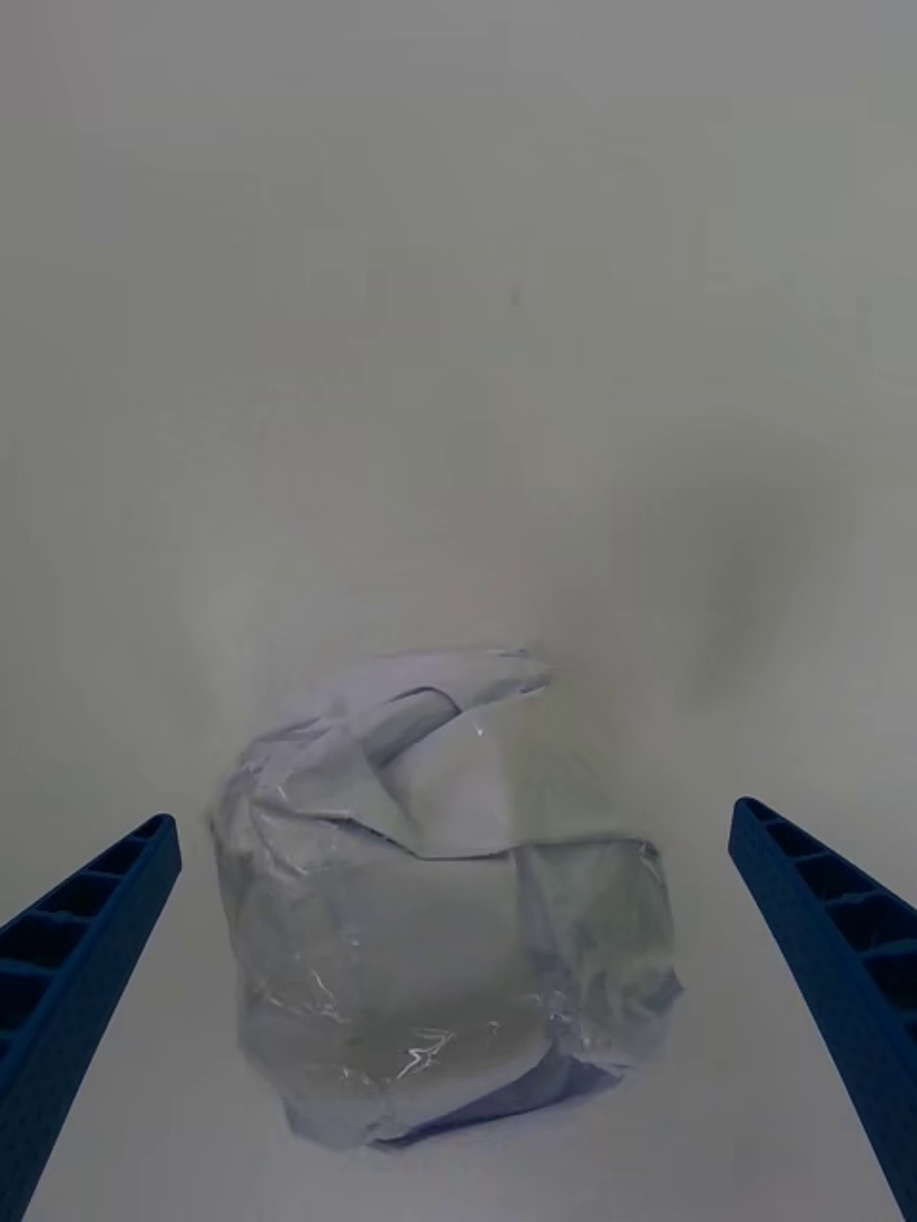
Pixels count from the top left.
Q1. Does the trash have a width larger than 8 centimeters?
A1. no

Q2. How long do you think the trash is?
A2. Approximately 8.6 centimeters.

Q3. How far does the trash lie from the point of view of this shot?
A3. I'd estimate 9.4 centimeters.

